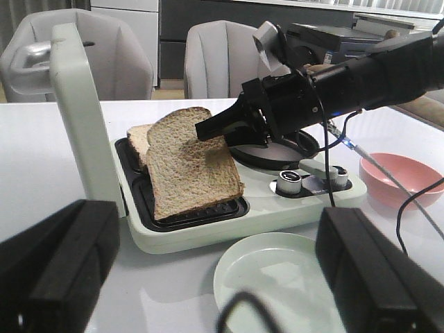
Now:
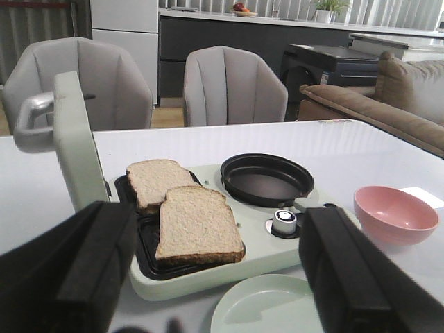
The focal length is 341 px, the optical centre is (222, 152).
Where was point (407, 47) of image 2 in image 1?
[413, 27]
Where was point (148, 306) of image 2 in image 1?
[150, 262]
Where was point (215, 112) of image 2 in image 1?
[216, 86]
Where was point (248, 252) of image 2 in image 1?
[252, 210]
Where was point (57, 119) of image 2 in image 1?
[54, 57]
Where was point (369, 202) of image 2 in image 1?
[375, 167]
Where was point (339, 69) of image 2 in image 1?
[343, 49]
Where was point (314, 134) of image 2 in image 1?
hidden
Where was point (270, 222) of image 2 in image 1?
[275, 183]
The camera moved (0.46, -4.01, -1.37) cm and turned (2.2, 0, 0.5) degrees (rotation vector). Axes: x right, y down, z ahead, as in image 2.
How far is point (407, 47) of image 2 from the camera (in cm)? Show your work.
Match in image 1: (413, 27)
Lens distortion: small
Without the rotation = (413, 27) rotated by (-2.2, 0, -0.5) degrees = (409, 40)
Disparity in y = 40 − 47 = -7 px, too small to triangulate
Depth ≈ 217.2 cm
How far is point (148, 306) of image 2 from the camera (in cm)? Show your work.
Match in image 1: (150, 262)
Lens distortion: small
Without the rotation = (150, 262) rotated by (-2.2, 0, -0.5) degrees = (150, 277)
Disparity in y = 277 − 306 = -29 px
Pixels from centre = 277 − 152 = 125 px
Depth = (focal length × move down − pixels from centre × move ahead) ÷ disparity = (341 × (-4.01) − 125 × (-1.37)) ÷ (-29) = (-1367.41 − (-171.25)) ÷ (-29) = -1196.16 ÷ (-29) = 41.2 cm
